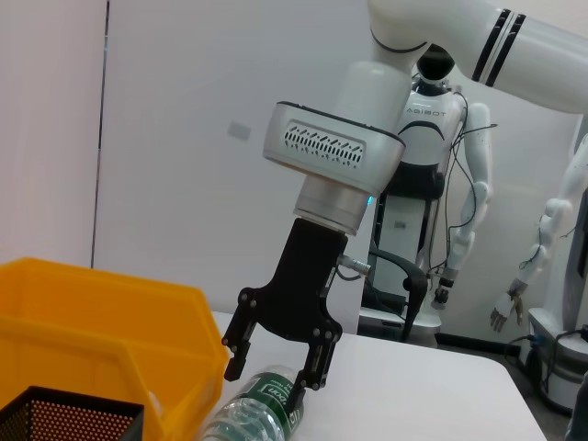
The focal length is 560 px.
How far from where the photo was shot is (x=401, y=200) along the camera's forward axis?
2529mm

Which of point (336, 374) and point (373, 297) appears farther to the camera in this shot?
point (373, 297)

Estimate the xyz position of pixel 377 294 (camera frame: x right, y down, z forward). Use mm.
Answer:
(410, 330, 2573)

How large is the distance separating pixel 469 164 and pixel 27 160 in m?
1.930

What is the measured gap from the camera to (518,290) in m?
2.385

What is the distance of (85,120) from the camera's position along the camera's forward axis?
0.751 meters

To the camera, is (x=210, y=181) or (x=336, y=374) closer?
(x=336, y=374)

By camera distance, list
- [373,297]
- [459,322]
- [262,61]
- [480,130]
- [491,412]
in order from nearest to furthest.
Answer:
[491,412]
[262,61]
[480,130]
[373,297]
[459,322]

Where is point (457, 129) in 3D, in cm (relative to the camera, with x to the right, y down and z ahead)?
(69.2, -38.4, 230.1)

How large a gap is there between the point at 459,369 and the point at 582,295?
205.7 centimetres

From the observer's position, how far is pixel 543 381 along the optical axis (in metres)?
2.478

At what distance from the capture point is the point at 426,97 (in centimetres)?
225.6

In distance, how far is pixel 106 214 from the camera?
2.656ft

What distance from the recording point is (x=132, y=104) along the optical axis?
0.779 meters

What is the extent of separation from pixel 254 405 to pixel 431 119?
2010 mm

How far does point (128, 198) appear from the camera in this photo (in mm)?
803

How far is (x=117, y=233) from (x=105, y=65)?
9.25 inches

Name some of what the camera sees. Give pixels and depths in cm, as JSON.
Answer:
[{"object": "bottle", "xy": [253, 409], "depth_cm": 43.6}]
